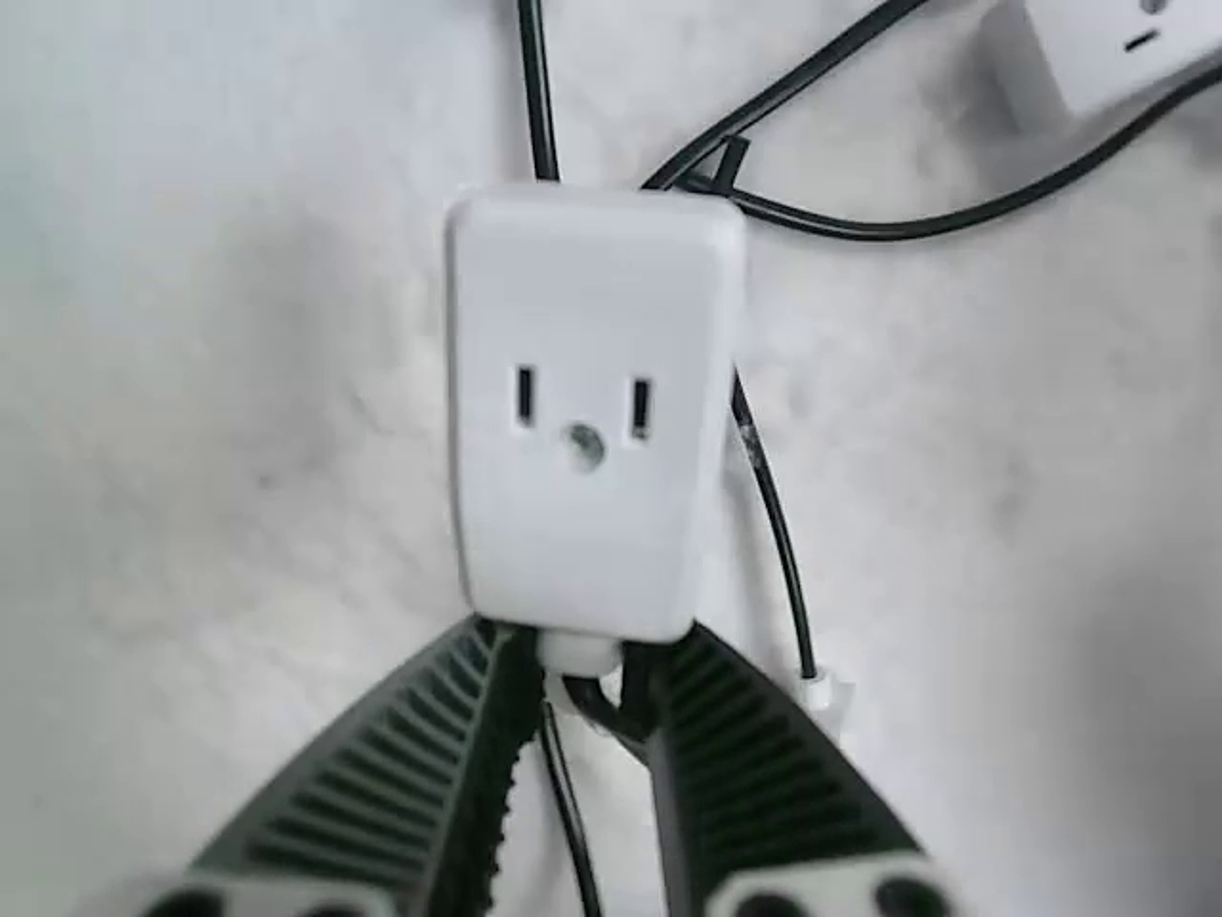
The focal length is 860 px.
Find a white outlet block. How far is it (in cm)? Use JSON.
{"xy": [1072, 58], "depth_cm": 17.1}
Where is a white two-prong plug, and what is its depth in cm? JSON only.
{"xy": [596, 300], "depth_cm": 9.1}
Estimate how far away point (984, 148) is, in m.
0.195
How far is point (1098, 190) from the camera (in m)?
0.195
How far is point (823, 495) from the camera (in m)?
0.215
